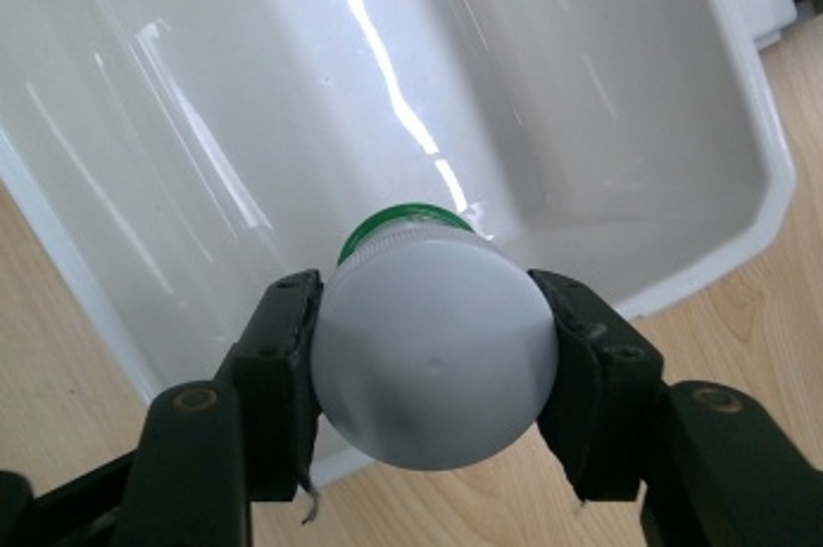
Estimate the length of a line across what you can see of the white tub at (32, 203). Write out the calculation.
Real size ≈ 19.8 cm
Edge pixels: (15, 199), (790, 199)
Size in the image = 790 - 15 = 775 px
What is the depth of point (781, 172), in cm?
14.1
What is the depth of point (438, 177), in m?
0.25
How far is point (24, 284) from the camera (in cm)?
24.7
